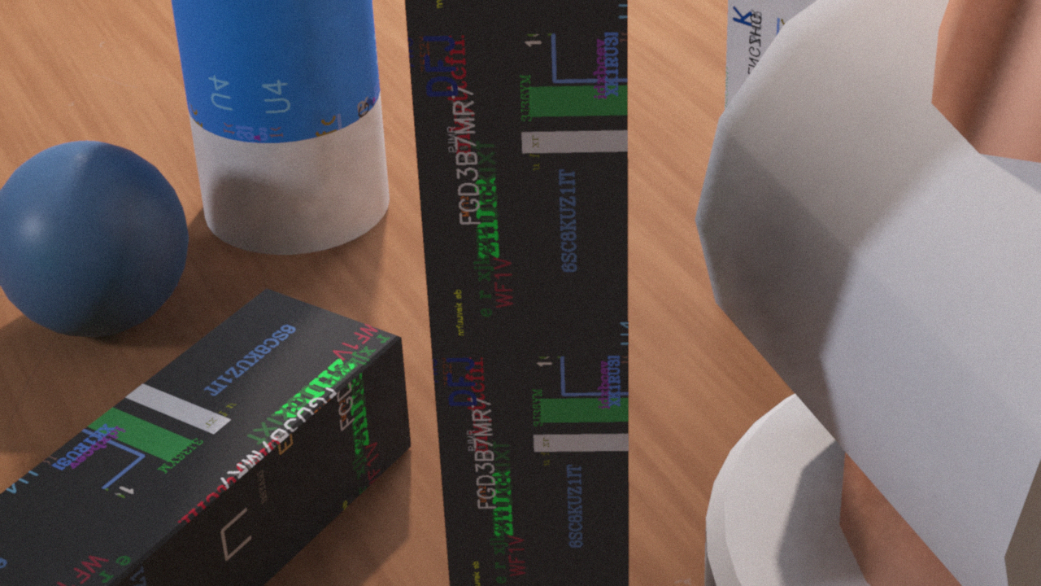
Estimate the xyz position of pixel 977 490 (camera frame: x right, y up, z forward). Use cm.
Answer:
(7.9, -3.4, 32.0)

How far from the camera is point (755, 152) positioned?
381 mm

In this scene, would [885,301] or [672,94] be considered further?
[672,94]

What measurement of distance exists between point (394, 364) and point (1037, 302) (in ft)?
0.67

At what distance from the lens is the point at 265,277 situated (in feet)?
1.86

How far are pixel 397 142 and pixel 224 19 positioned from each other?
11.2cm

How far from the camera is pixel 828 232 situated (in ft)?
1.18

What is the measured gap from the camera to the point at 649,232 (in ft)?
1.91

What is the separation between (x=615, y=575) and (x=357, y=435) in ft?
0.35

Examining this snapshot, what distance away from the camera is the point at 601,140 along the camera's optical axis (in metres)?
0.33

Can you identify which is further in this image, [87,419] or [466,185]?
[87,419]

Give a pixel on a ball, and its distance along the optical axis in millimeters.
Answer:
[90,238], 508 millimeters

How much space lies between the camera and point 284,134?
0.55 metres

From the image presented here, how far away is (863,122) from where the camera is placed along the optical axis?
360 mm

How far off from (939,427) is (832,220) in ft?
0.16

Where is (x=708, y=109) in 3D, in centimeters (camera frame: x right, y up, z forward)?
(6.6, 6.4, 64.5)

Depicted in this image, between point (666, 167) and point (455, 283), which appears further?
point (666, 167)

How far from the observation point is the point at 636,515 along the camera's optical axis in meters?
0.47
